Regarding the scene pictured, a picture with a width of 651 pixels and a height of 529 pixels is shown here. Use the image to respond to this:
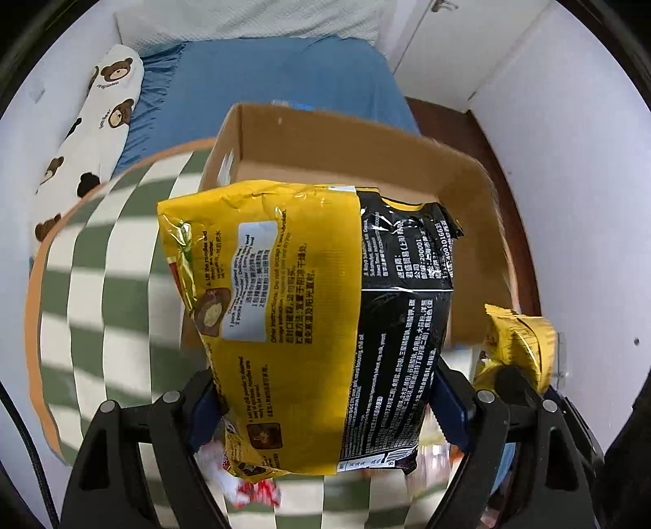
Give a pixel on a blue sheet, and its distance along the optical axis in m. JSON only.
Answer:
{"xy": [261, 73], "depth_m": 0.774}

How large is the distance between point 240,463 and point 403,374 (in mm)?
91

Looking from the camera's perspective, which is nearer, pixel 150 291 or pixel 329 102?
pixel 150 291

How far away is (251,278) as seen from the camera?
0.253ft

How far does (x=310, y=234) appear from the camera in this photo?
3.01 inches

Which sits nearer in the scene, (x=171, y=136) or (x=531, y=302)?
(x=171, y=136)

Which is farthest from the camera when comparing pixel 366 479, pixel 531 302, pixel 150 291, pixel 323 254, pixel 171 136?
pixel 531 302

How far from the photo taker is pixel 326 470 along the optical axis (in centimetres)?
9.2

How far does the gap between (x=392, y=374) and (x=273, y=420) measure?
0.048 meters

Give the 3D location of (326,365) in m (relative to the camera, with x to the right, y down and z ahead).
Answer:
(0.001, 0.030, 0.079)

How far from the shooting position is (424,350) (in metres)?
0.081

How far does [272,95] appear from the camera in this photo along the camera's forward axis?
2.496ft

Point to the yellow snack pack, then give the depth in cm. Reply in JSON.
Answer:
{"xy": [517, 346], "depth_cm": 10.7}

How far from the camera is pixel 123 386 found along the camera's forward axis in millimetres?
218

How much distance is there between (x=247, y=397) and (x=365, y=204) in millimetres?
84

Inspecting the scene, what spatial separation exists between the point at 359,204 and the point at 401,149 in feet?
0.846

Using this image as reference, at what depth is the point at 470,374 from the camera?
339 mm

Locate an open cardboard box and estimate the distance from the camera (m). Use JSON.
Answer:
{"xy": [350, 143], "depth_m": 0.276}

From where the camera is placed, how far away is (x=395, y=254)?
3.13 inches

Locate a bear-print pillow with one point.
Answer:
[94, 122]

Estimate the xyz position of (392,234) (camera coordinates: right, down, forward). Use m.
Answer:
(0.023, -0.014, 0.084)
